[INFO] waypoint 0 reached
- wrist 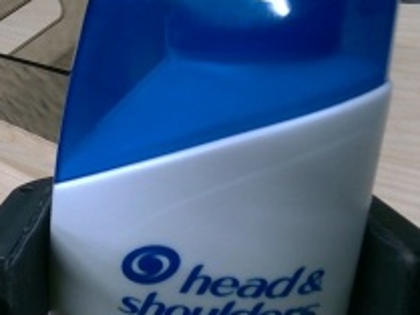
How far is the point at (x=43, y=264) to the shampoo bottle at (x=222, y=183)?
The Euclidean distance from the point at (x=43, y=264) to the shampoo bottle at (x=222, y=183) measures 3.7 cm.
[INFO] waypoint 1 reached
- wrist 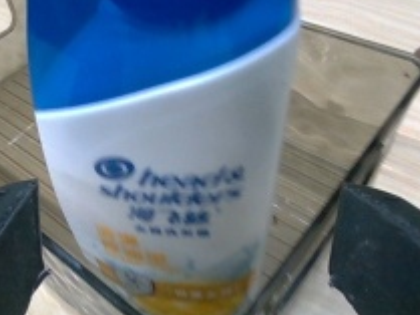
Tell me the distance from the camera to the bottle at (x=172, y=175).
The estimated depth of the bottle at (x=172, y=175) from the camera is 9.3 cm.
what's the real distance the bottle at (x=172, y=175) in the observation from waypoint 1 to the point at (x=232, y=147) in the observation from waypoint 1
Between the bottle at (x=172, y=175) in the observation from waypoint 1 and the point at (x=232, y=147) in the observation from waypoint 1, the distance is 1.4 cm.
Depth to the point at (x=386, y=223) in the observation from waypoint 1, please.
The camera's distance to the point at (x=386, y=223) in the observation from waypoint 1 comes out to 8.5 cm.
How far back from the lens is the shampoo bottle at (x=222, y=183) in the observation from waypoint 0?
Relative to the camera, the shampoo bottle at (x=222, y=183) in the observation from waypoint 0 sits at a depth of 6.6 cm.
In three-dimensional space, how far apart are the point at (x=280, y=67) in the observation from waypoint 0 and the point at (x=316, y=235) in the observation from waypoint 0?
Straight-line distance, the point at (x=280, y=67) in the observation from waypoint 0 to the point at (x=316, y=235) in the observation from waypoint 0: 2.7 cm.
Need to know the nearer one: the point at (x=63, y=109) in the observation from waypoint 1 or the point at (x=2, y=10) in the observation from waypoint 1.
In the comparison between the point at (x=63, y=109) in the observation from waypoint 1 and the point at (x=2, y=10) in the observation from waypoint 1, the closer to the camera is the point at (x=63, y=109) in the observation from waypoint 1.
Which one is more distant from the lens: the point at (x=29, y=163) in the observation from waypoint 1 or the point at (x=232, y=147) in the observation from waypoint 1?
Between the point at (x=232, y=147) in the observation from waypoint 1 and the point at (x=29, y=163) in the observation from waypoint 1, the one that lies farther from the camera is the point at (x=29, y=163) in the observation from waypoint 1.
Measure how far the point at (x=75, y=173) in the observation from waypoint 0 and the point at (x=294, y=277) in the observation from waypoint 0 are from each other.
The vector from the point at (x=75, y=173) in the observation from waypoint 0 to the point at (x=294, y=277) in the observation from waypoint 0 has a length of 3.9 cm.
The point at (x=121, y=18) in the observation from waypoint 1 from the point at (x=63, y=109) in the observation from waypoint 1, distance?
The real-world distance between the point at (x=121, y=18) in the observation from waypoint 1 and the point at (x=63, y=109) in the observation from waypoint 1 is approximately 2.2 cm.
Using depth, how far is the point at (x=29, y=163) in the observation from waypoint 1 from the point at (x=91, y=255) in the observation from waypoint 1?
The straight-line distance between the point at (x=29, y=163) in the observation from waypoint 1 and the point at (x=91, y=255) in the observation from waypoint 1 is 14.5 cm.
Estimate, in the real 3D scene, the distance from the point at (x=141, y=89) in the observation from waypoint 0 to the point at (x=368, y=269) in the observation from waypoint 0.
The point at (x=368, y=269) in the observation from waypoint 0 lies at a distance from the point at (x=141, y=89) in the observation from waypoint 0 of about 5.1 cm.
